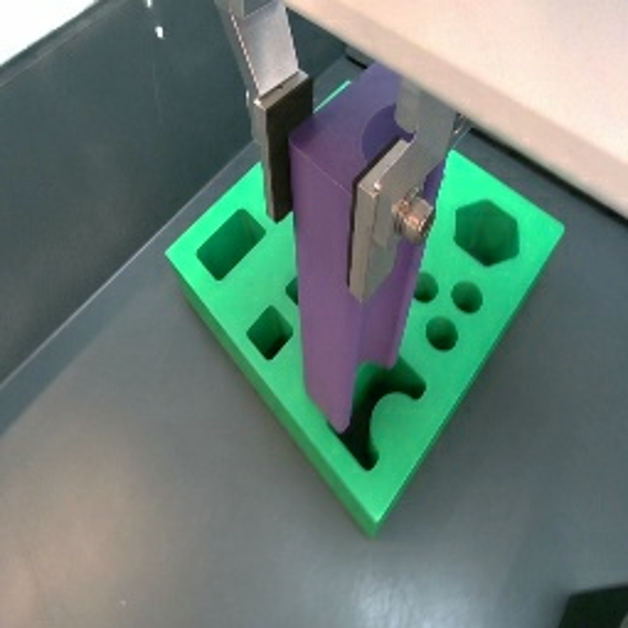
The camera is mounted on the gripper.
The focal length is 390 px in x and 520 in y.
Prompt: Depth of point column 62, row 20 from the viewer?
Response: roughly 30.0 centimeters

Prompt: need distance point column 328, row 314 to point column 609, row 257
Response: roughly 31.2 centimeters

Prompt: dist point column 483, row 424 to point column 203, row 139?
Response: roughly 33.4 centimeters

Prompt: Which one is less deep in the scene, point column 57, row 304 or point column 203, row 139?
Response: point column 57, row 304

